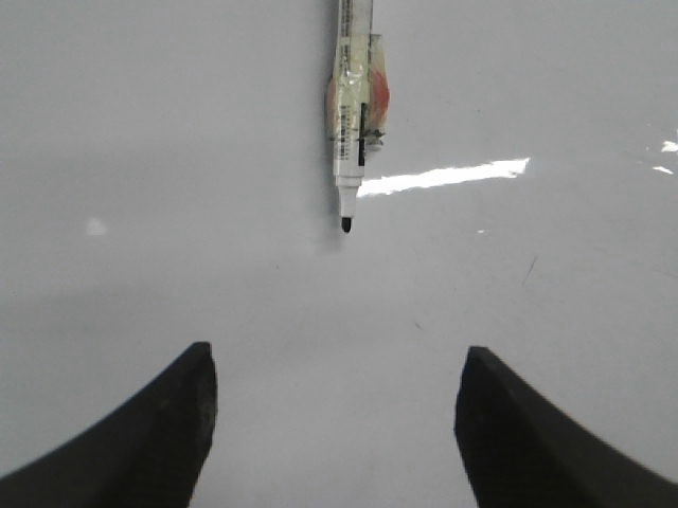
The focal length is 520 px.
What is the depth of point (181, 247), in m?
0.256
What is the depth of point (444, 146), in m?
0.258
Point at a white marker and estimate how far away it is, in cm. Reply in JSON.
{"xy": [353, 96], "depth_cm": 23.0}
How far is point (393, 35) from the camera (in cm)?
25.4
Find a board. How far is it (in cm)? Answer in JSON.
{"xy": [159, 159], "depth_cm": 25.2}
